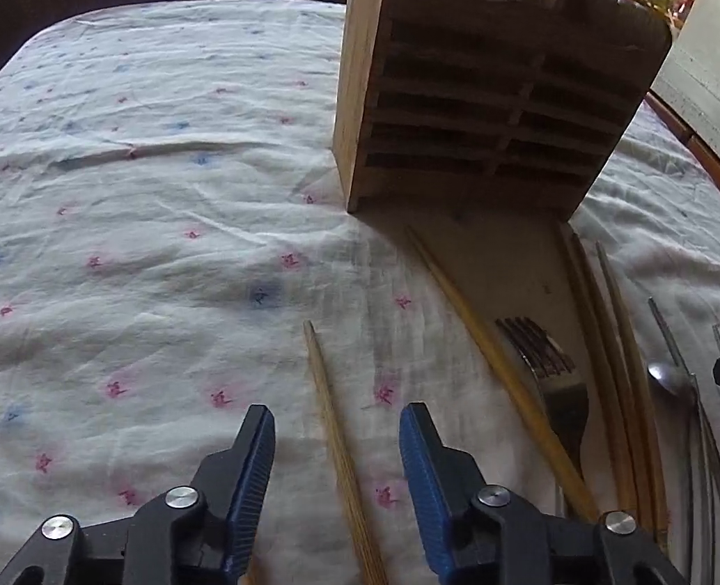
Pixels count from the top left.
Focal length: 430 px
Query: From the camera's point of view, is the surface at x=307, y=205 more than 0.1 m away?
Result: yes
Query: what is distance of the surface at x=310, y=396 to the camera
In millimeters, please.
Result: 144 mm
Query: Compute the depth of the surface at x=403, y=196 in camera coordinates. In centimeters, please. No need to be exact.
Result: 20 cm
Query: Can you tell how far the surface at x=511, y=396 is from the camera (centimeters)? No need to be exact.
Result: 16 cm
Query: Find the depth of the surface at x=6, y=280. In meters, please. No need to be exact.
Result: 0.14 m
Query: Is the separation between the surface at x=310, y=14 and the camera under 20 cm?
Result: no
